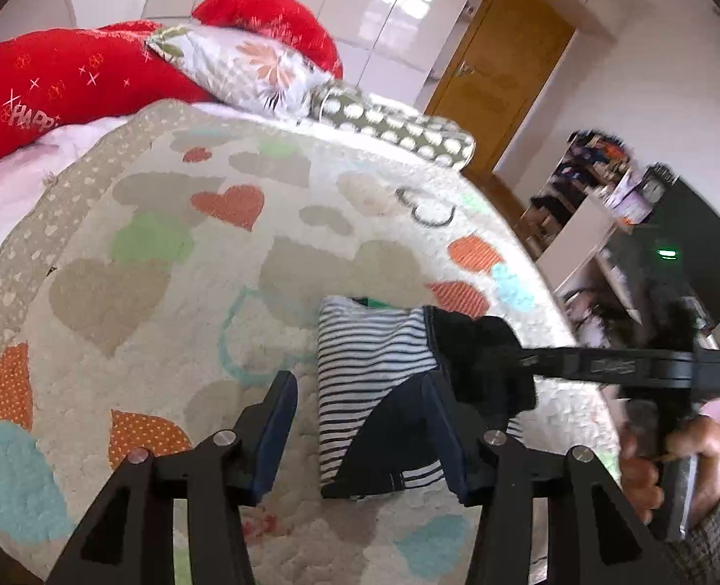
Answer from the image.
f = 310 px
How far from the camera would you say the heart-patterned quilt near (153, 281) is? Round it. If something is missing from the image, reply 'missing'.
23 centimetres

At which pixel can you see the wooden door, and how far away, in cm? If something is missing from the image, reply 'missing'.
(502, 61), 208 centimetres

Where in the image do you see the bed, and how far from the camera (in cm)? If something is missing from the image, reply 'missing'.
(313, 222), 37 centimetres

